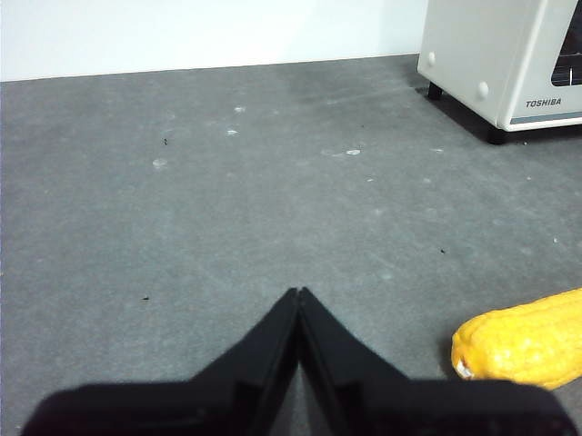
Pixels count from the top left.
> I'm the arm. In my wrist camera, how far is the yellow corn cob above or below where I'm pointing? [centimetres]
down 5.6 cm
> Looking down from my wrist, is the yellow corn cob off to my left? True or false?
false
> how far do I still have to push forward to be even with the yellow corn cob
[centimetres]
6.1 cm
